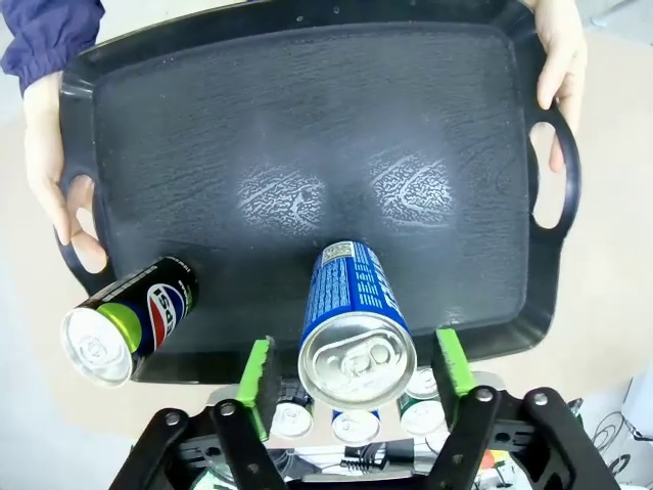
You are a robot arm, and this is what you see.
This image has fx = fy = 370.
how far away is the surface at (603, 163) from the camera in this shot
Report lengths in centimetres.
I'd estimate 42.2 centimetres.
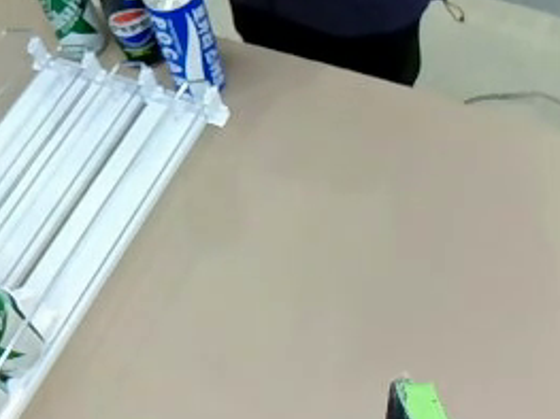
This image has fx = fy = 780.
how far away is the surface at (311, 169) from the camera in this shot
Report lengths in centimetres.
I'd estimate 70.3 centimetres.
